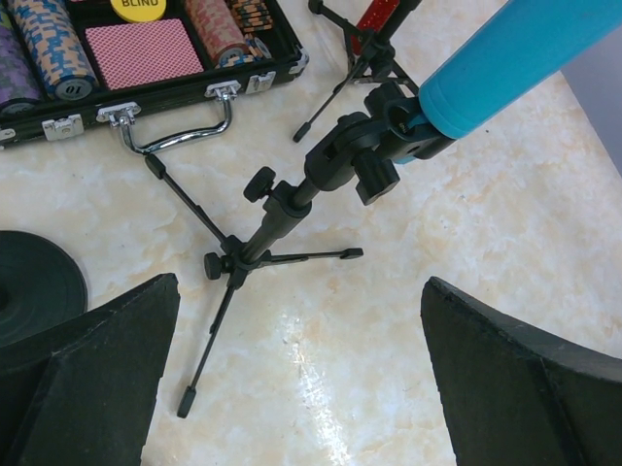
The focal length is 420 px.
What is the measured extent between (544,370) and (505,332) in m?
0.02

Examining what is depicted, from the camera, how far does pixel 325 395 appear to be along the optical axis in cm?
36.2

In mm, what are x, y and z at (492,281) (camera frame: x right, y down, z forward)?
(202, 54, 475)

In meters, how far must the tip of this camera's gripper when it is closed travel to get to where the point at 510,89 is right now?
0.11

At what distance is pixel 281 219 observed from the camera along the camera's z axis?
9.31 inches

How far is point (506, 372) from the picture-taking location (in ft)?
0.29

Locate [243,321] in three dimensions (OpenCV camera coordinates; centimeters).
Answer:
(-5.8, 7.6, 35.5)

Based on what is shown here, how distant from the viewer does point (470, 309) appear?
11.0 cm

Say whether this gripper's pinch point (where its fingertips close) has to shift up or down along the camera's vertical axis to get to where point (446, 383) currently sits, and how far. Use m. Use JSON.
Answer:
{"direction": "down", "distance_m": 0.025}

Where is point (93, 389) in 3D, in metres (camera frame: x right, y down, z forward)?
(-0.047, 0.034, 0.089)

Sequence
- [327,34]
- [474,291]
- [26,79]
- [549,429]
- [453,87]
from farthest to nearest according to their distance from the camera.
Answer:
[327,34]
[474,291]
[26,79]
[453,87]
[549,429]

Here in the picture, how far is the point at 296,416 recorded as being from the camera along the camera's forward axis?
1.139 ft

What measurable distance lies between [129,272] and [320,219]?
18.1 cm

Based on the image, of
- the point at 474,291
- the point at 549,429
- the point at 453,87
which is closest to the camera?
the point at 549,429

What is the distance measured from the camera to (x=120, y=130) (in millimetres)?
340

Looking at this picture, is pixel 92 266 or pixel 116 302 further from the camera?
pixel 92 266

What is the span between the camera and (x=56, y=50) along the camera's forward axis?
0.32 metres

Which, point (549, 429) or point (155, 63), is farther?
point (155, 63)

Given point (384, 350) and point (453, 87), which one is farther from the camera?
point (384, 350)

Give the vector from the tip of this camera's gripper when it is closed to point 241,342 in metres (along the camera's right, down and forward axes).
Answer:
(-0.053, 0.072, 0.200)

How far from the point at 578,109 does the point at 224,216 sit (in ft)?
1.91

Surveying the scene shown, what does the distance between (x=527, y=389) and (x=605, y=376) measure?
18mm

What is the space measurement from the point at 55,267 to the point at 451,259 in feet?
1.24

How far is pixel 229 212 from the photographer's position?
38.1cm

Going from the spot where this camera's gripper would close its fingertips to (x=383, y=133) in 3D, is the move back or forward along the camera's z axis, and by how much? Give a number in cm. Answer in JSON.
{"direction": "forward", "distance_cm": 2.4}

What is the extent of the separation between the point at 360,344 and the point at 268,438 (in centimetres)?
11.5

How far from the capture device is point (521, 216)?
0.53m
